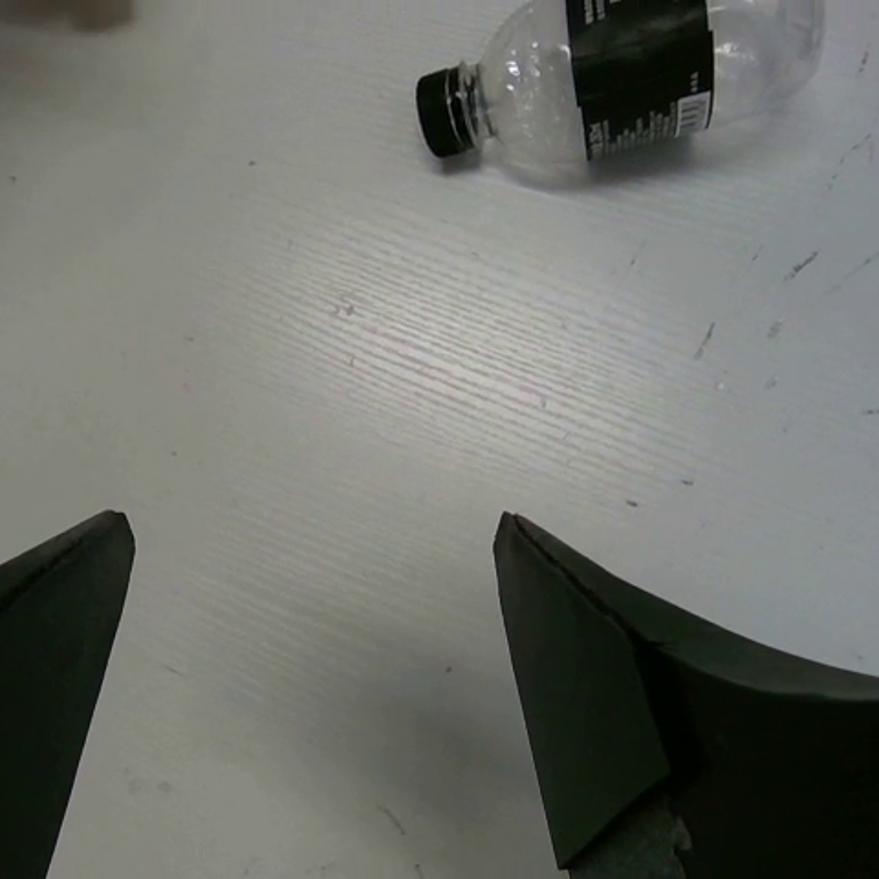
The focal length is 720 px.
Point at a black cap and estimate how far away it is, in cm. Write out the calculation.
Position in the image: (442, 108)
Opposite edges: (434, 74), (453, 154)
Size in pixels = √((453 − 434)² + (154 − 74)²) = 82 px
Real size ≈ 3.1 cm
Distance from the camera = focal length × real size ÷ size in pixels = 720 × 3.1 ÷ 82 = 27.2 cm
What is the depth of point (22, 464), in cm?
34.5
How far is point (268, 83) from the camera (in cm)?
32.5
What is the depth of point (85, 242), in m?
0.344
